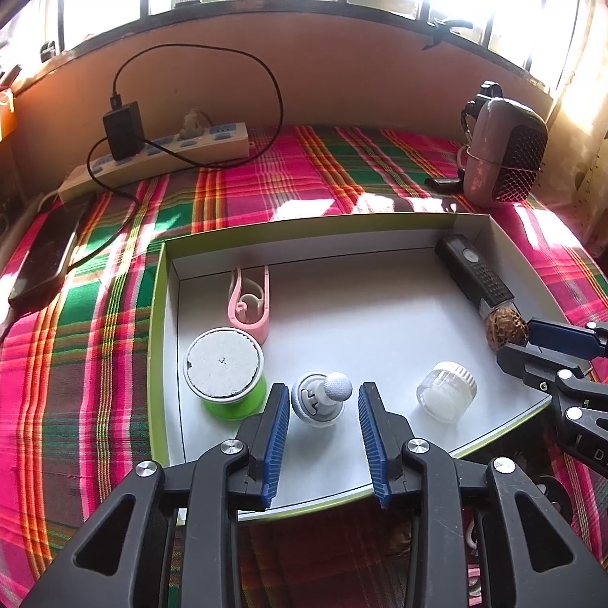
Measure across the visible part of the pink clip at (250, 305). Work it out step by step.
Physical size ≈ 2.2 cm
Opposite edges: (228, 305), (269, 305)
Size in the image = 269 - 228 = 41 px
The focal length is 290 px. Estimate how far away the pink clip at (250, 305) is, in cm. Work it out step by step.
Depth = focal length × physical size / size in the image = 290 × 2.2 / 41 = 15.6 cm
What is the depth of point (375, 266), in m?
0.194
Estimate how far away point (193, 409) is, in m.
0.128
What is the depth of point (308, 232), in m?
0.173
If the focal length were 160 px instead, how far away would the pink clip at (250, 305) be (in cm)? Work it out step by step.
Depth = focal length × physical size / size in the image = 160 × 2.2 / 41 = 8.6 cm
